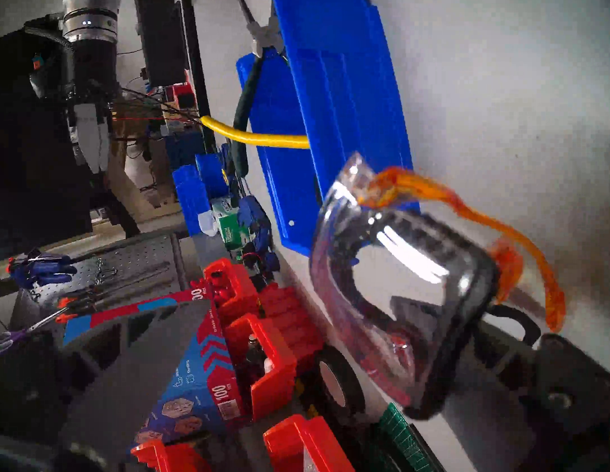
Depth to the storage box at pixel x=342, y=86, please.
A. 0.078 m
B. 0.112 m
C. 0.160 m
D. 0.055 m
C. 0.160 m
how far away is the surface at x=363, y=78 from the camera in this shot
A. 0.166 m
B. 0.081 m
A. 0.166 m
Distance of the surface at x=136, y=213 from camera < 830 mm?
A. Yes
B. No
B. No
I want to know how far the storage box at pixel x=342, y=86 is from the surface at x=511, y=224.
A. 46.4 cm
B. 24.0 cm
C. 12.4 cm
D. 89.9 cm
C. 12.4 cm
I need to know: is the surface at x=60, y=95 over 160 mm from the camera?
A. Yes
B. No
A. Yes
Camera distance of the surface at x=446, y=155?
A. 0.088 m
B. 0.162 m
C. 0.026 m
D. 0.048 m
B. 0.162 m
